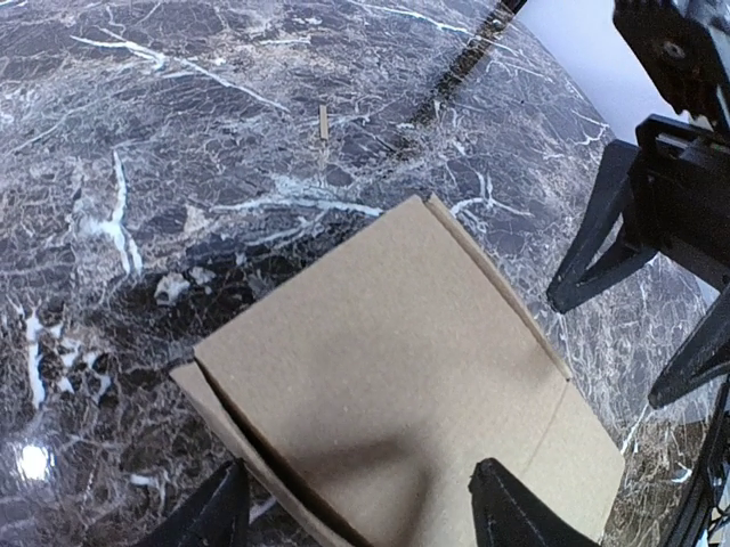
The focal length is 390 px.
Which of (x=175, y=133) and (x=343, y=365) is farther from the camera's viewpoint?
(x=175, y=133)

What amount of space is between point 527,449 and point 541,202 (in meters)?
0.233

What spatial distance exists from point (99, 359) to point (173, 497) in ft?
0.206

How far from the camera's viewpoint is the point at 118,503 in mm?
114

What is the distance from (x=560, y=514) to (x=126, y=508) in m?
0.166

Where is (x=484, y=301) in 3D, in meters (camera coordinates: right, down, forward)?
(0.048, 0.010, 0.140)

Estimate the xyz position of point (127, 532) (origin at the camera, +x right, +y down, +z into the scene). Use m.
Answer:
(-0.088, 0.100, 0.110)

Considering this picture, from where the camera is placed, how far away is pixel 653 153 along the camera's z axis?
13.9 cm

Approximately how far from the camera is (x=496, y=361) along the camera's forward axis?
131 mm

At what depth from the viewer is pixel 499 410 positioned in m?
0.123

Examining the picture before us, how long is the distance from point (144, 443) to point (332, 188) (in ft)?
0.522

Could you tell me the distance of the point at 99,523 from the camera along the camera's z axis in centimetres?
10.7

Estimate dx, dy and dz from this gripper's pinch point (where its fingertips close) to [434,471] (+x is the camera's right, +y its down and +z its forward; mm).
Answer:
(21, 5, 13)

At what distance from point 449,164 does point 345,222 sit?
0.105 meters

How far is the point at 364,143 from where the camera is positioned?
0.239 meters

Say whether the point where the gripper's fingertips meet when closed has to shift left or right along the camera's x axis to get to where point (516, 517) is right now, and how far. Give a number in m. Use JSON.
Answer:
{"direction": "right", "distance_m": 0.029}

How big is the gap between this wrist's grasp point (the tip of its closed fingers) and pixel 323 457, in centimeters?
1.3

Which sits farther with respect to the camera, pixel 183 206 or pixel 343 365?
pixel 183 206

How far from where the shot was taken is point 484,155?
0.287 m

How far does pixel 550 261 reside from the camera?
0.268 meters

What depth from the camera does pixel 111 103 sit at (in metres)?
0.180

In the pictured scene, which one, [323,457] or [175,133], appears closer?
[323,457]

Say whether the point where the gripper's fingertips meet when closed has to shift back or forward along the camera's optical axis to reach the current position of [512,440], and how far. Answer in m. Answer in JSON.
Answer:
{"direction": "forward", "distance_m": 0.028}

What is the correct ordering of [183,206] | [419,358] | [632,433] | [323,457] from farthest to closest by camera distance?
[632,433] → [183,206] → [419,358] → [323,457]

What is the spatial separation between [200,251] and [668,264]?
0.514 meters

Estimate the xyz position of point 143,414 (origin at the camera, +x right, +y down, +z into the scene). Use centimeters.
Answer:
(-8.4, 5.5, 13.3)

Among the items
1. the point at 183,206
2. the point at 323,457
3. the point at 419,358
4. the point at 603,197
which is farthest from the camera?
the point at 183,206
